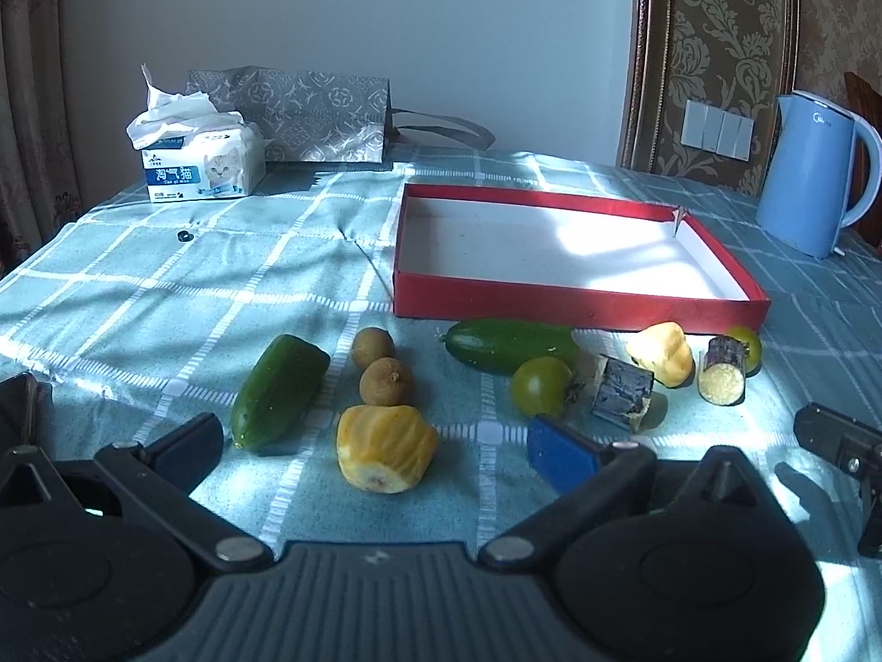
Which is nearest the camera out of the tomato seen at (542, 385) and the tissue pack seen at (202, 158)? the tomato
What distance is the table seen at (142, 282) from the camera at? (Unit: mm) 349 mm
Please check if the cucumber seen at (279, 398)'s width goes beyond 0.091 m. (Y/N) N
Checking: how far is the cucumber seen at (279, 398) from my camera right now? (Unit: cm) 21.6 cm
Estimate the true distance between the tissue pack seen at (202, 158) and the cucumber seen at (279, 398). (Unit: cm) 36.4 cm
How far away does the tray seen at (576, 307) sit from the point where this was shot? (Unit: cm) 28.9 cm
